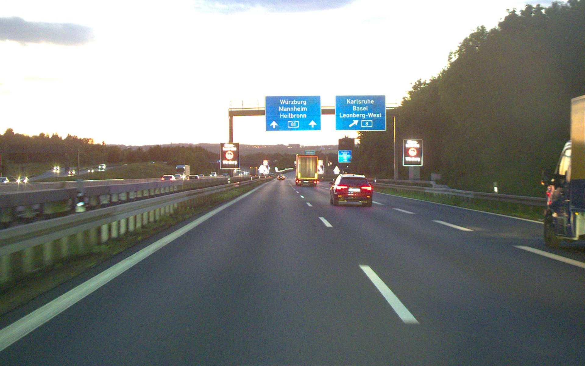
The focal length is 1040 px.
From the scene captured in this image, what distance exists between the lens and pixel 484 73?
70.5 meters

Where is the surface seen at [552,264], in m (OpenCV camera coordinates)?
(4.36, 1.41, 17.39)

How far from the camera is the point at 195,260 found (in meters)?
17.0

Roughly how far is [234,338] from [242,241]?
12.2m

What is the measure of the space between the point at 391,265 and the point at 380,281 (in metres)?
2.59

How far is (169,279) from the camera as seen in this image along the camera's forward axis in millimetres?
14148

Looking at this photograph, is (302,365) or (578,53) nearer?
(302,365)

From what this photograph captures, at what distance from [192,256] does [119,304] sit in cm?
642

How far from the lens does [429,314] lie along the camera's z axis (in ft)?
36.0

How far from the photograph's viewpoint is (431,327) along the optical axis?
1009 cm

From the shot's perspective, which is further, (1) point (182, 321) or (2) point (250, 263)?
(2) point (250, 263)

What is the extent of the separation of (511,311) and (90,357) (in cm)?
513

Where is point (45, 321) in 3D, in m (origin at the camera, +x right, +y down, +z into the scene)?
(-2.40, 1.37, 10.19)

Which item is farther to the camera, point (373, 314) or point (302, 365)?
point (373, 314)

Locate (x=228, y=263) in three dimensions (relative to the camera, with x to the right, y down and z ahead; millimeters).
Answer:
(-985, 1338, 16686)

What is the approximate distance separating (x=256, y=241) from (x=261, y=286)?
8351 millimetres

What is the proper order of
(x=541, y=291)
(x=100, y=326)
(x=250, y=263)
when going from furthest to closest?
(x=250, y=263) → (x=541, y=291) → (x=100, y=326)

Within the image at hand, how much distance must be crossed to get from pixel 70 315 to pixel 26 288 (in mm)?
2658

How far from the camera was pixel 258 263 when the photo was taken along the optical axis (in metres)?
16.9

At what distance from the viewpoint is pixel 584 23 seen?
63284 mm

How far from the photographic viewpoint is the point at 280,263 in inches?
666

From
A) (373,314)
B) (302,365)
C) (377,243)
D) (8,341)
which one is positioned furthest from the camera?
(377,243)

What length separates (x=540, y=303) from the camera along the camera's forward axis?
470 inches
